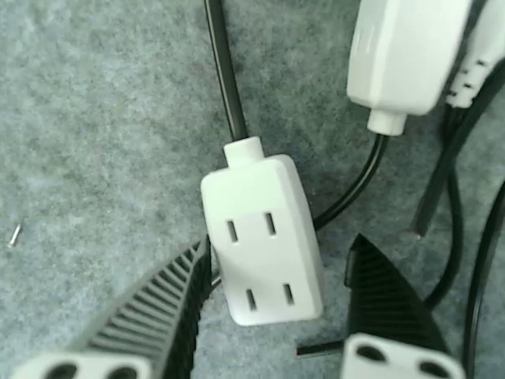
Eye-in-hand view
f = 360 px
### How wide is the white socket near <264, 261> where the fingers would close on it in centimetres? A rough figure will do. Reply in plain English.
About 3 cm across.

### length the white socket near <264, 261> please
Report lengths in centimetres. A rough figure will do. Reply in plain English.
I'd put the white socket near <264, 261> at 5 cm.

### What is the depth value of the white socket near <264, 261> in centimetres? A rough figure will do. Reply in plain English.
It's about 10 cm away.

